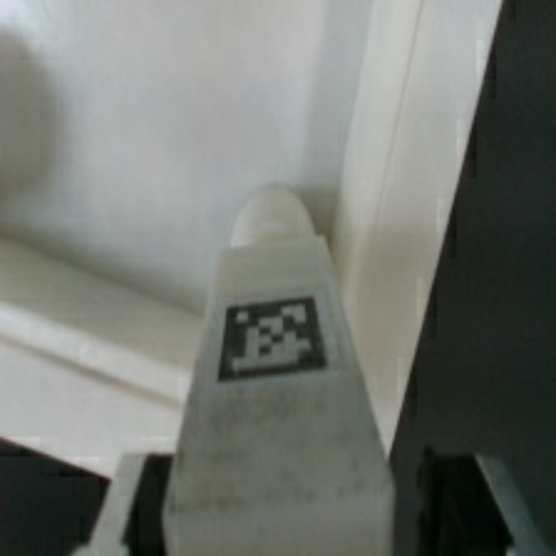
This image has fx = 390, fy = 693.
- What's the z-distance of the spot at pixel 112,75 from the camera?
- approx. 13.3 cm
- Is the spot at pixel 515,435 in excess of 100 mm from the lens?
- yes
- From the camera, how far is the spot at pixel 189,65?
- approx. 13.2 cm
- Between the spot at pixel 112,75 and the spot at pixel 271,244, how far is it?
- approx. 6.9 cm
